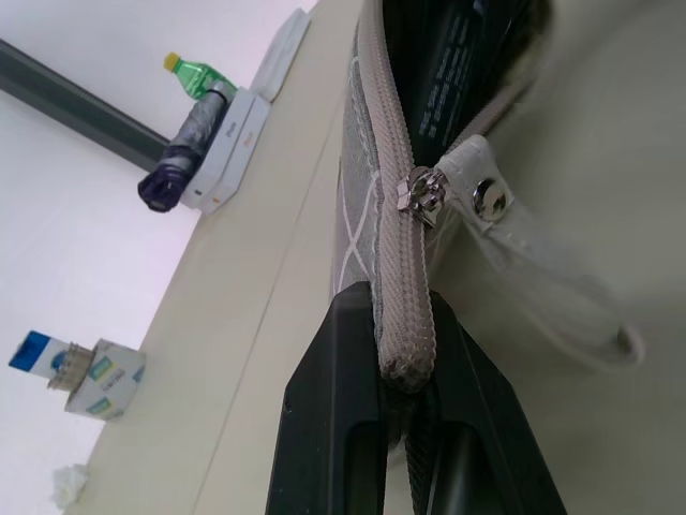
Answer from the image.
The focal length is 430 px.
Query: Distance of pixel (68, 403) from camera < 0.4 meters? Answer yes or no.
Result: no
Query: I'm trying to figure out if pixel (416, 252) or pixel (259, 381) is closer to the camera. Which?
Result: Pixel (416, 252), it seems.
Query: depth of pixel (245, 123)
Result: Roughly 0.606 meters.
